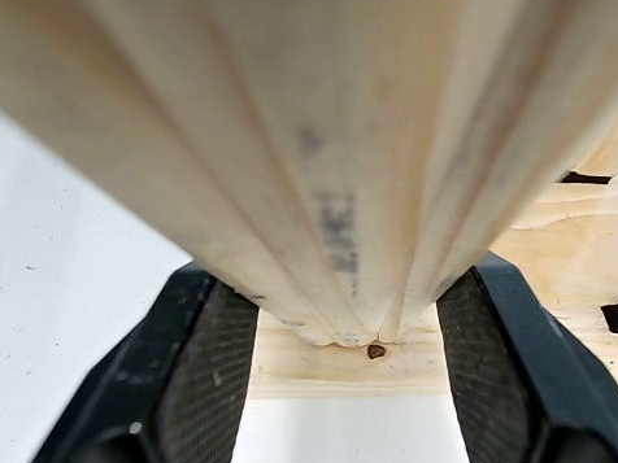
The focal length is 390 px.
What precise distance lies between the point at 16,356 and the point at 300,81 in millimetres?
205

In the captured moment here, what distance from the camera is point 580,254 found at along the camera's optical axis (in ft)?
0.61

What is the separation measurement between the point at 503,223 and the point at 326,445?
139 millimetres

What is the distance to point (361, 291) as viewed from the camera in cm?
7.3

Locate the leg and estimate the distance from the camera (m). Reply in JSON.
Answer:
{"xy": [307, 131], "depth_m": 0.047}

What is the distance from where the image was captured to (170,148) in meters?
0.05

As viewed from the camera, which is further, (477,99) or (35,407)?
(35,407)

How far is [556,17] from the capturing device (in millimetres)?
37

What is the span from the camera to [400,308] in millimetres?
87

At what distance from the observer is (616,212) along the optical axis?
20.1cm

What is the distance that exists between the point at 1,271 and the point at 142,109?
0.21 meters

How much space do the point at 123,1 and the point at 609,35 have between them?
4.9cm

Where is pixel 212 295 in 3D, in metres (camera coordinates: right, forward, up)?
(-0.016, 0.069, -0.011)

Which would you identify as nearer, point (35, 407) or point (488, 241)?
point (488, 241)

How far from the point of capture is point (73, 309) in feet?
0.65

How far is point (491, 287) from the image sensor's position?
65 millimetres

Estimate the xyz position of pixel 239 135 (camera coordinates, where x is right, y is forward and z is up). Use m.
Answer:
(-0.008, 0.048, 0.012)
